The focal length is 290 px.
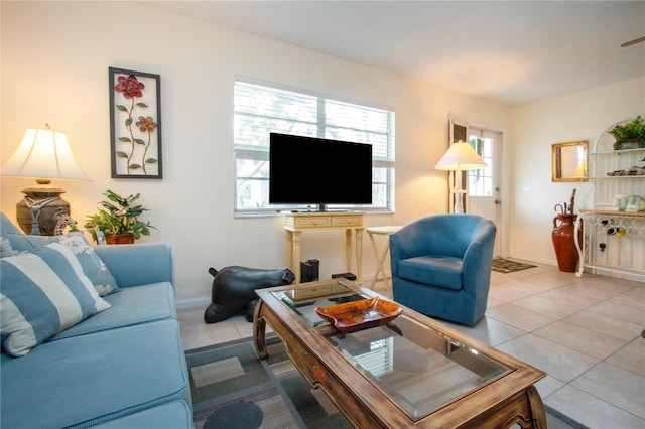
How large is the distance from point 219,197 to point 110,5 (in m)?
1.65

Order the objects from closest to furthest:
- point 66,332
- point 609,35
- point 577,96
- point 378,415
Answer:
1. point 378,415
2. point 66,332
3. point 609,35
4. point 577,96

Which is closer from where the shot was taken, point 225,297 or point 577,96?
point 225,297

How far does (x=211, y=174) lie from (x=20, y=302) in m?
1.75

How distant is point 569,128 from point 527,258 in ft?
6.49

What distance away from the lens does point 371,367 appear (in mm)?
980

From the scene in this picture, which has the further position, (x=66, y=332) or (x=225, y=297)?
(x=225, y=297)

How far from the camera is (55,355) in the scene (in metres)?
0.96

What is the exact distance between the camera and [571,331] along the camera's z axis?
6.92 feet

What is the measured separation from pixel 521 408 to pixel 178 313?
243cm

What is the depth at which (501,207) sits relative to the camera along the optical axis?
15.6 ft

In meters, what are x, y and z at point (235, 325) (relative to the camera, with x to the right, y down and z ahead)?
(-0.66, 0.84, 2.22)

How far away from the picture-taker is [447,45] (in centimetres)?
288

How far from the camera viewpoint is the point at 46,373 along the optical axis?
2.82ft

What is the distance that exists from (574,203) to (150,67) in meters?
5.29

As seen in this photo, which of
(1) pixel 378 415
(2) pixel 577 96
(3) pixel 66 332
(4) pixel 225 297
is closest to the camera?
(1) pixel 378 415

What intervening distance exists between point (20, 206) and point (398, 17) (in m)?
3.04

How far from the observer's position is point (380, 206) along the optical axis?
3590 millimetres

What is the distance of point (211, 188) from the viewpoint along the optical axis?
2.62 metres

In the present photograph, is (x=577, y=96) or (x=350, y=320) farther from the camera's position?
(x=577, y=96)

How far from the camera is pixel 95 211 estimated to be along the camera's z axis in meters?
2.23

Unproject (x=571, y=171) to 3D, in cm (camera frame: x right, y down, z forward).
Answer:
(349, -60, 410)

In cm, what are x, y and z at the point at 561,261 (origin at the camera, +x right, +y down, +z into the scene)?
(319, 63, 391)
